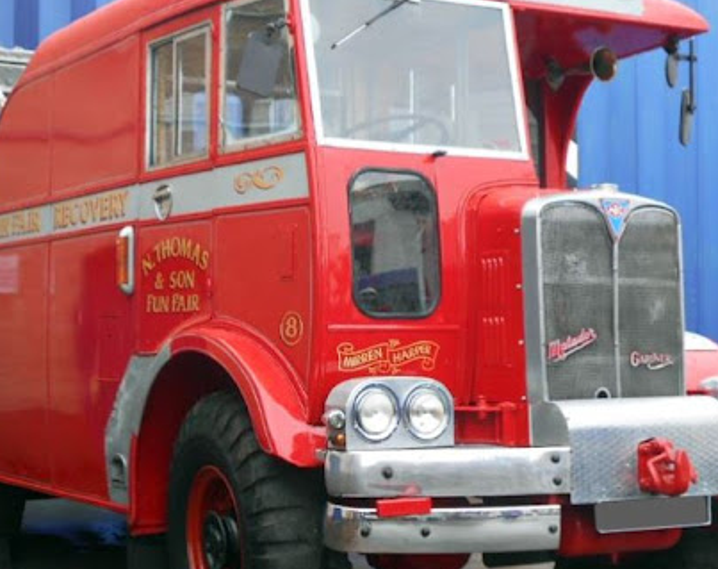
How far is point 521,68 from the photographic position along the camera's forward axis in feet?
18.9

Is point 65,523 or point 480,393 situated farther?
point 65,523

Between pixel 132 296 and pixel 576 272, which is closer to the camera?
pixel 576 272

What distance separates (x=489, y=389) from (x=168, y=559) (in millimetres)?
1706

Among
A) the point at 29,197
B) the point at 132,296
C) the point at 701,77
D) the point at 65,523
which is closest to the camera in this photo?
the point at 132,296

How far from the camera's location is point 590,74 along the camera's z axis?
6004 mm

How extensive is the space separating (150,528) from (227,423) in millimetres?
972

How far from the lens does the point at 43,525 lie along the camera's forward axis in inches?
372

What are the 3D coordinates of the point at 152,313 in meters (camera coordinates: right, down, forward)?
(-0.96, 0.13, 5.65)

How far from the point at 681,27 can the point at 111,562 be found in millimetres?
4947

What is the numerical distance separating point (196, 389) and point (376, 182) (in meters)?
1.30

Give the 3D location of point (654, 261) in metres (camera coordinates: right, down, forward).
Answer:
(1.23, -0.10, 5.15)

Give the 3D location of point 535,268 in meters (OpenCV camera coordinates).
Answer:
(0.68, -0.06, 4.79)

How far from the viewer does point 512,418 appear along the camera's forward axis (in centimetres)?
487

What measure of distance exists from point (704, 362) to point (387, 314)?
1.53 m

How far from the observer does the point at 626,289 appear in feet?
16.6

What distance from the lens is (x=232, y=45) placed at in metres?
5.27

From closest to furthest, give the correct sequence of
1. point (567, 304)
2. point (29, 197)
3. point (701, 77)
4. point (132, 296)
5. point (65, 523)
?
1. point (567, 304)
2. point (132, 296)
3. point (29, 197)
4. point (65, 523)
5. point (701, 77)

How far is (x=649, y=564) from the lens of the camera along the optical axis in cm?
565

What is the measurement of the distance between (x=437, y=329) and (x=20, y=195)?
3150mm

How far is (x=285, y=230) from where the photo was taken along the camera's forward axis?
489 centimetres

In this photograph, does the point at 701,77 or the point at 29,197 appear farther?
the point at 701,77

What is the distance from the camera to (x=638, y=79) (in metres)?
12.5
